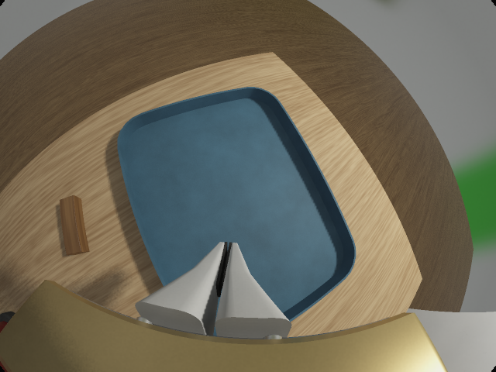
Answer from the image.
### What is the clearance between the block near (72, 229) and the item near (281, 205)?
Approx. 2.6 inches

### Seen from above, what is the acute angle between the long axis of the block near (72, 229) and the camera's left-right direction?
Approx. 70°

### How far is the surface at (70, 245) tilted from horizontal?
Approx. 0°

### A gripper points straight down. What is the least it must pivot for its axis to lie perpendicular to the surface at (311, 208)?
Approx. 0°

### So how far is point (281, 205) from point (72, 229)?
Approx. 9.0 inches

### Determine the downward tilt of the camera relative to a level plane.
Approx. 67°

